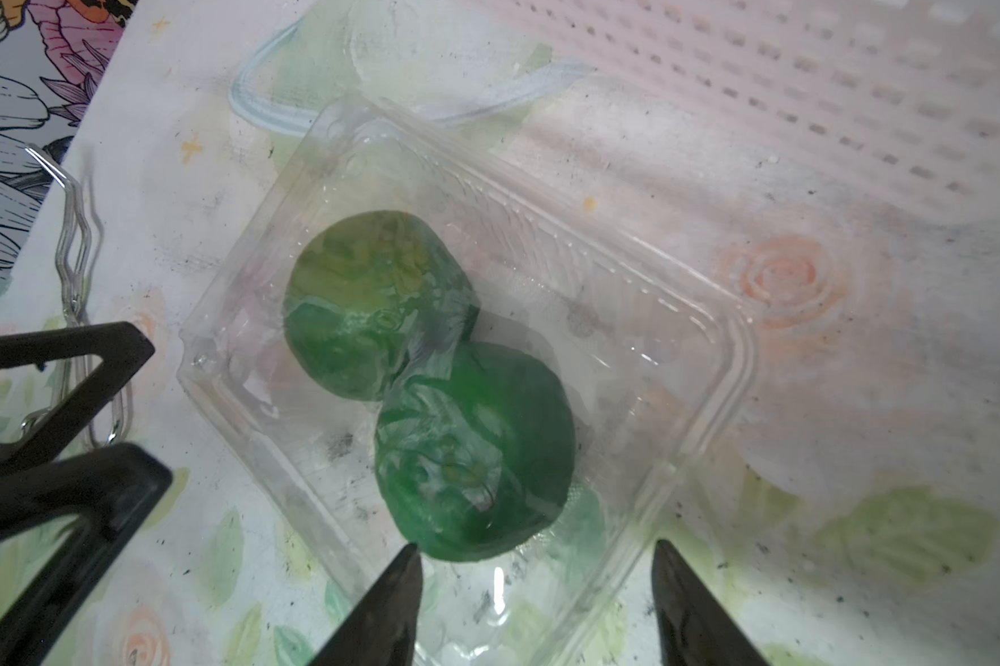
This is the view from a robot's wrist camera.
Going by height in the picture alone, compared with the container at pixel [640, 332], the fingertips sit lower.
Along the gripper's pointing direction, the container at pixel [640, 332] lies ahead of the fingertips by 86 millimeters.
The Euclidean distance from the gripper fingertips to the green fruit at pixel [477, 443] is 37 millimeters.
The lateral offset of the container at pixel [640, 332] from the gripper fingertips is 45 millimeters right.
